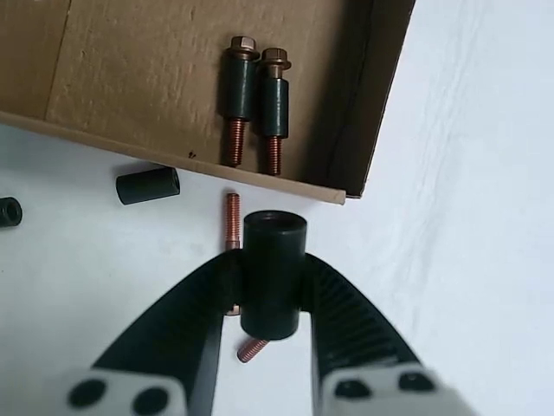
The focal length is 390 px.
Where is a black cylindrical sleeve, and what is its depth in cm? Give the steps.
Pixel: (274, 243)
Opposite edges: (243, 274), (301, 277)
Span in pixels = √((301 − 243)² + (277 − 274)²) = 58 px
Real span ≈ 1.9 cm
Distance = focal length × real span ÷ span in pixels = 390 × 1.9 ÷ 58 = 12.8 cm
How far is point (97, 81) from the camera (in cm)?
23.8
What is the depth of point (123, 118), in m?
0.239
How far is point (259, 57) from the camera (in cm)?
23.7
